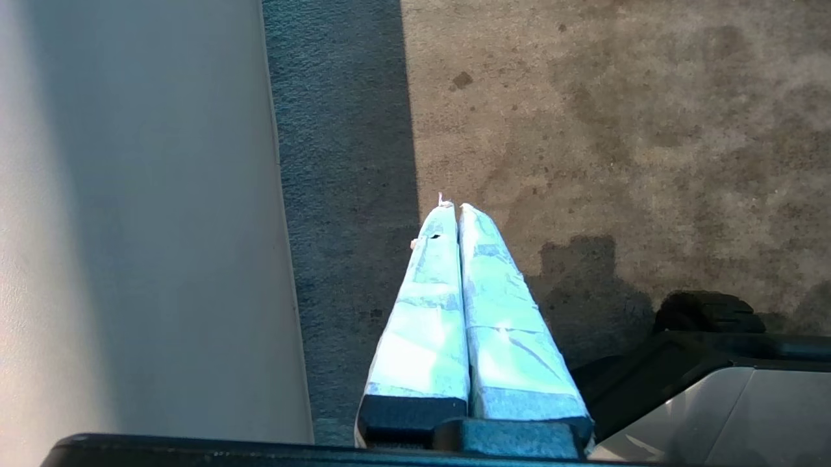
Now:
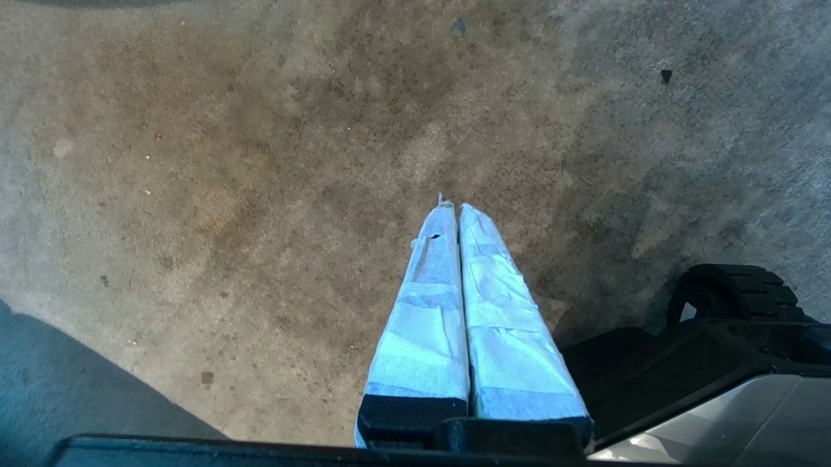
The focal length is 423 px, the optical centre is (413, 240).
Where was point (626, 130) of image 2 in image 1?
[658, 99]
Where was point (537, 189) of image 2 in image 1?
[580, 152]
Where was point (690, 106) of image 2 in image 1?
[713, 79]
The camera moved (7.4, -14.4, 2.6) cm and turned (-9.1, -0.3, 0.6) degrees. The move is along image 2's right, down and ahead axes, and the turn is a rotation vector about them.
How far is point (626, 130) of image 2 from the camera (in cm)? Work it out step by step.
In image 1: (658, 99)
Lens distortion: small
Corrected for the turn = (658, 99) rotated by (9.1, 0.3, -0.6) degrees = (676, 16)
Disparity in y = 16 - 130 = -114 px
Pixels from centre = 16 - 240 = -224 px
Depth = (focal length * move down - pixels from centre * move ahead) / disparity = (423 * (-14.4) - (-224) * 2.6) / (-114) = (-6091.2 - (-582.4)) / (-114) = -5508.8 / (-114) = 48.3 cm
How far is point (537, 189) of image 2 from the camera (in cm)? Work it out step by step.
In image 1: (580, 152)
Lens distortion: small
Corrected for the turn = (580, 152) rotated by (9.1, 0.3, -0.6) degrees = (589, 77)
Disparity in y = 77 - 189 = -112 px
Pixels from centre = 77 - 240 = -163 px
Depth = (focal length * move down - pixels from centre * move ahead) / disparity = (423 * (-14.4) - (-163) * 2.6) / (-112) = (-6091.2 - (-423.8)) / (-112) = -5667.4 / (-112) = 50.6 cm
